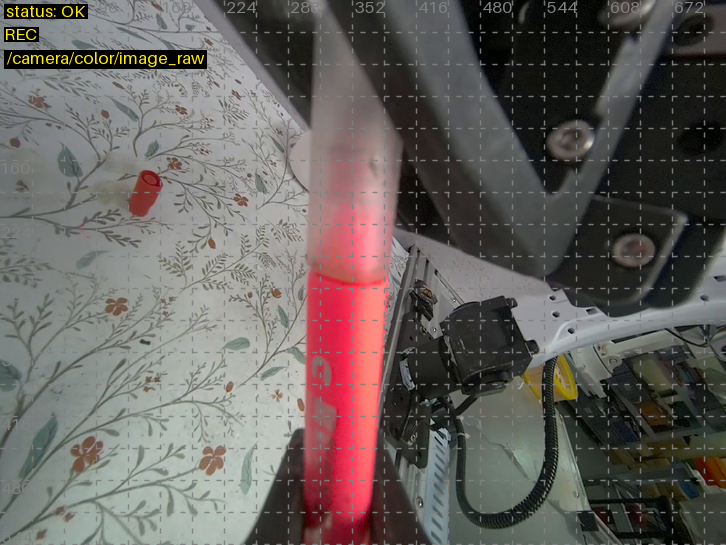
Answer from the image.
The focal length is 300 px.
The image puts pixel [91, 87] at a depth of 11 inches.
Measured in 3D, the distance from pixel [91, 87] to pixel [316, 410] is 15 inches.
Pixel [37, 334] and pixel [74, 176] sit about 5 inches from each other.
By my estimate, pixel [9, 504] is 5 inches from the camera.
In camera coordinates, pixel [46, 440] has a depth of 6 inches.
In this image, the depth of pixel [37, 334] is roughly 7 inches.
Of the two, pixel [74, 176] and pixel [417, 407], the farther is pixel [417, 407].
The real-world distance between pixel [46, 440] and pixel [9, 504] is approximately 1 inch.
